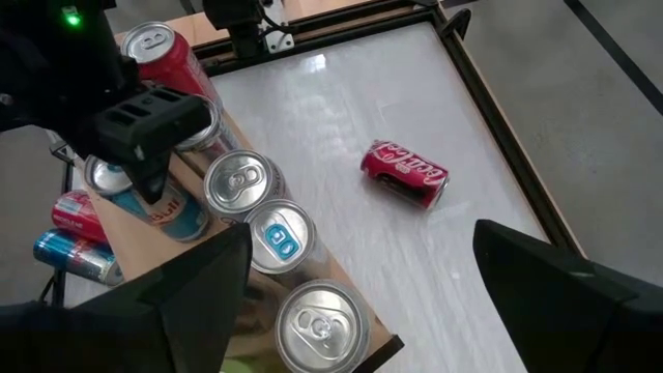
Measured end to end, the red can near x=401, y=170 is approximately 12cm.
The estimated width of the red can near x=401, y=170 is 6cm.
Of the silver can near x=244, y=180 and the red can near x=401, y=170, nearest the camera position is the silver can.
